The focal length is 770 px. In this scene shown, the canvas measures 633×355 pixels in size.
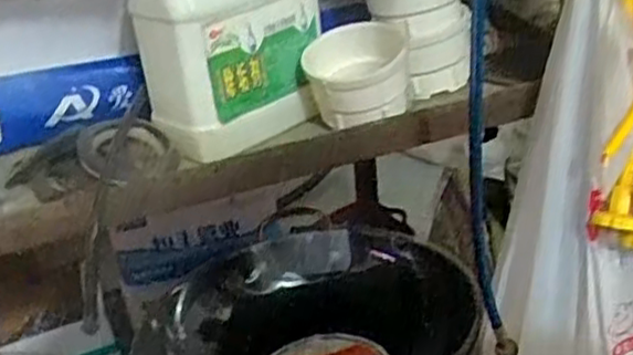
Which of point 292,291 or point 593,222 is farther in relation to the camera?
point 292,291

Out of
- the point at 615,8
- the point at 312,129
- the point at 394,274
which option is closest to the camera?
the point at 615,8

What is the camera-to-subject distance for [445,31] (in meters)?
0.595

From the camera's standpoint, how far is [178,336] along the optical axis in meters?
0.771

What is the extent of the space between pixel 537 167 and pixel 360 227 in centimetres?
37.9

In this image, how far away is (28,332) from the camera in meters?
1.181

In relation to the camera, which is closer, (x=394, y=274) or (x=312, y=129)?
(x=312, y=129)

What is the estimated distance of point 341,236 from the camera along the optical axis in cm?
93.2

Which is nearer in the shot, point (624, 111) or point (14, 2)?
point (624, 111)

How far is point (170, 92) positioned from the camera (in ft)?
1.867

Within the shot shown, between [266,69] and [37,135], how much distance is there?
0.710ft

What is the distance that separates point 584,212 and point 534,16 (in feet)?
0.723

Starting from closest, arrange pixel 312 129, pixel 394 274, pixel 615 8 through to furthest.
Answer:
pixel 615 8, pixel 312 129, pixel 394 274

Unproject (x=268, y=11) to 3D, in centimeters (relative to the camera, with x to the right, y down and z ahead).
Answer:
(-3.5, -12.1, 56.4)

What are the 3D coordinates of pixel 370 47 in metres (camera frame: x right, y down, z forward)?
(0.043, -0.103, 0.612)

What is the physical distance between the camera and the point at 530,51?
0.695 meters

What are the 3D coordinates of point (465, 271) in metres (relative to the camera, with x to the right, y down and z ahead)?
(0.168, 0.105, 0.868)

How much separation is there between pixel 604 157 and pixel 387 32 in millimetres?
189

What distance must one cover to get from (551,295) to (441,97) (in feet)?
0.580

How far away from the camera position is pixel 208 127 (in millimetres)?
558

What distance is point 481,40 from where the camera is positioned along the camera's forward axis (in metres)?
0.630

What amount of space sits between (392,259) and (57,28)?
1.393 ft

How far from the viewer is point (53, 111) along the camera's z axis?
0.647 meters
